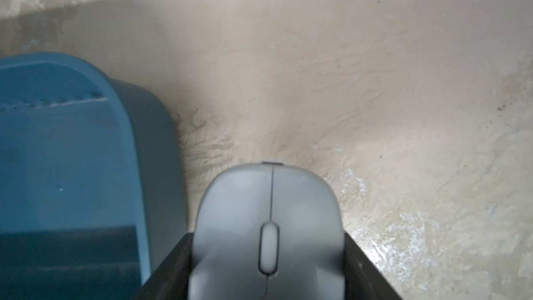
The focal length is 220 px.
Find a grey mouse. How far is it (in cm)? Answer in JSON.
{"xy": [267, 246], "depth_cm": 7.5}
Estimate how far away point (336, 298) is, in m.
0.073
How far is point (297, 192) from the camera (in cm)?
8.0
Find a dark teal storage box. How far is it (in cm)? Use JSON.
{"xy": [69, 190], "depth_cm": 18.9}
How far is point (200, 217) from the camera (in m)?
0.078
